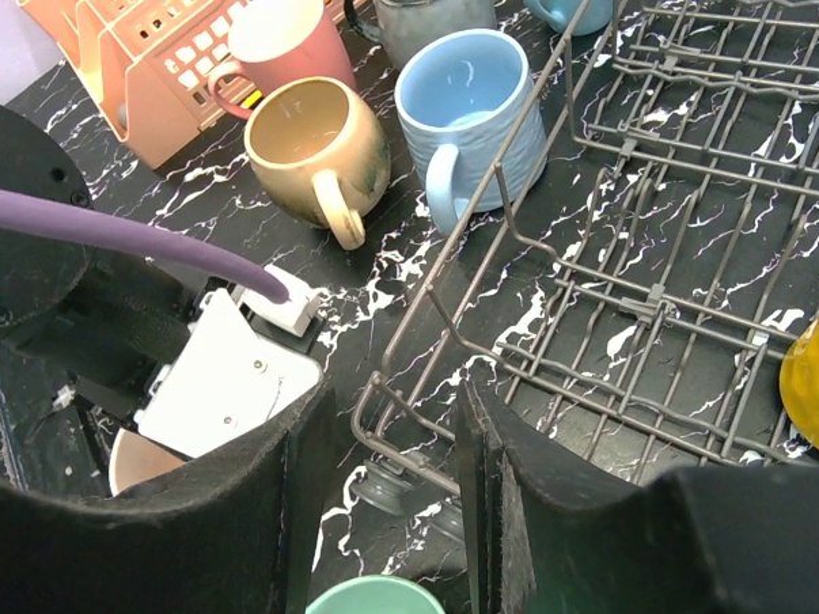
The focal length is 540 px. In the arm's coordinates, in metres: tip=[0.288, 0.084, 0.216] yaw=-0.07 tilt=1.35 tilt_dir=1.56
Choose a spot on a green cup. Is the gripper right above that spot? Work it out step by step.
Green cup: at (371, 611)
Going straight down, the gripper lands at: (498, 501)
Gap right in the image ≈ -0.067 m
Gap up in the image ≈ -0.058 m
Image right, in the arm's axes = (cos(yaw), sin(yaw)) = (cos(-0.07), sin(-0.07)) = (0.998, -0.070)
Image up, in the arm's axes = (-sin(yaw), cos(yaw)) = (0.070, 0.998)
Move = gap right × image right + gap up × image up = -0.067 × (0.998, -0.070) + (-0.058) × (0.070, 0.998) = (-0.071, -0.053) m
New position = tip + move = (0.288, 0.084) + (-0.071, -0.053) = (0.217, 0.031) m
Length of the move = √((-0.071)² + (-0.053)²) = 0.089 m
Lined up (within 0.02 m)? 0.089 ≥ 0.02, so no
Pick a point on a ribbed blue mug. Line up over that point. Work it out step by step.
Ribbed blue mug: at (461, 94)
Going straight down, the gripper lands at: (498, 501)
Gap right in the image ≈ 0.002 m
Gap up in the image ≈ 0.283 m
Image right, in the arm's axes = (cos(yaw), sin(yaw)) = (cos(-0.07), sin(-0.07)) = (0.998, -0.070)
Image up, in the arm's axes = (-sin(yaw), cos(yaw)) = (0.070, 0.998)
Move = gap right × image right + gap up × image up = 0.002 × (0.998, -0.070) + 0.283 × (0.070, 0.998) = (0.022, 0.282) m
New position = tip + move = (0.288, 0.084) + (0.022, 0.282) = (0.310, 0.366) m
Length of the move = √(0.022² + 0.282²) = 0.283 m
Lined up before the move (within 0.02 m)? 0.283 ≥ 0.02, so no
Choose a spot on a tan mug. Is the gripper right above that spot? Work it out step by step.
Tan mug: at (313, 129)
Going straight down, the gripper lands at: (498, 501)
Gap right in the image ≈ -0.115 m
Gap up in the image ≈ 0.278 m
Image right, in the arm's axes = (cos(yaw), sin(yaw)) = (cos(-0.07), sin(-0.07)) = (0.998, -0.070)
Image up, in the arm's axes = (-sin(yaw), cos(yaw)) = (0.070, 0.998)
Move = gap right × image right + gap up × image up = -0.115 × (0.998, -0.070) + 0.278 × (0.070, 0.998) = (-0.095, 0.285) m
New position = tip + move = (0.288, 0.084) + (-0.095, 0.285) = (0.193, 0.369) m
Length of the move = √((-0.095)² + 0.285²) = 0.300 m
Lined up (within 0.02 m)? 0.300 ≥ 0.02, so no
